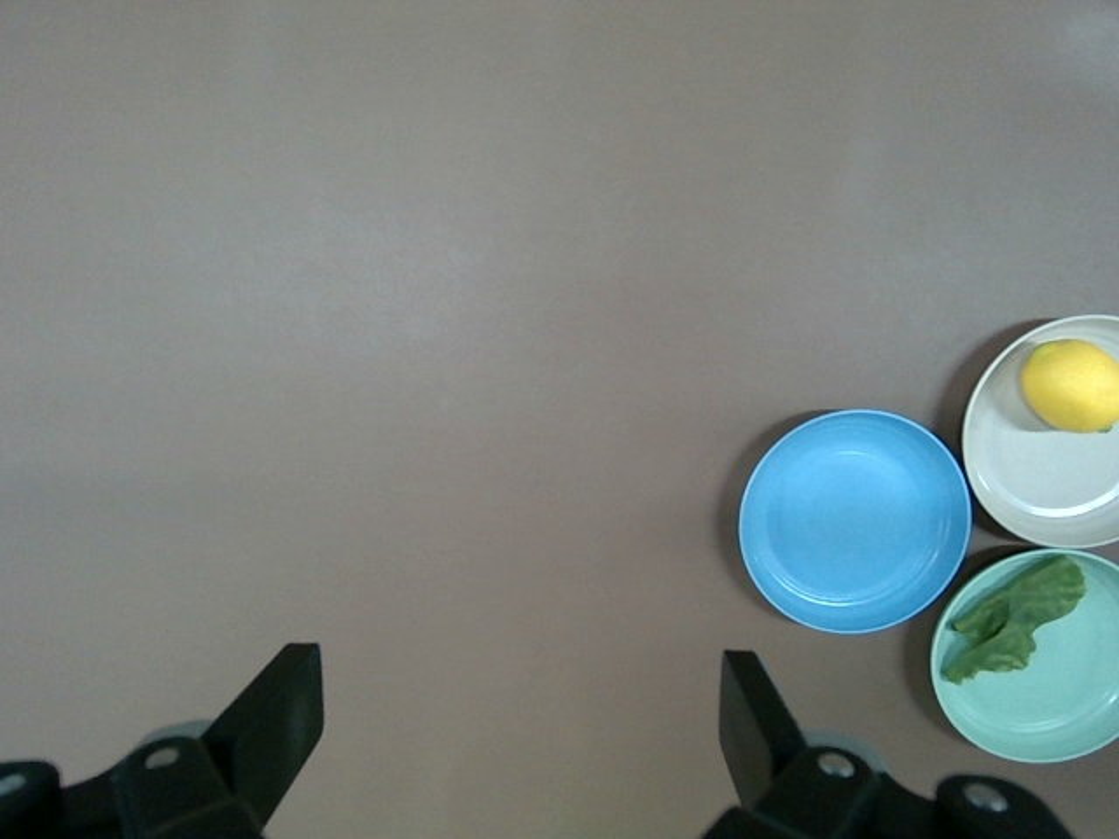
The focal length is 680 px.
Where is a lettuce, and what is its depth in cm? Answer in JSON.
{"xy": [1014, 617], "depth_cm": 59.6}
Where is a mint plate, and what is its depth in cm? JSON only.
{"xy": [1067, 701], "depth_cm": 61.6}
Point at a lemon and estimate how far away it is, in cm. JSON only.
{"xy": [1070, 387], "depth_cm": 52.3}
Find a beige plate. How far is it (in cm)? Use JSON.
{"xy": [1049, 481], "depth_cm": 59.0}
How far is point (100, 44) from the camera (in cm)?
57.3
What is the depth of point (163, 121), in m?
0.58
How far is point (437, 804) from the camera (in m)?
0.66
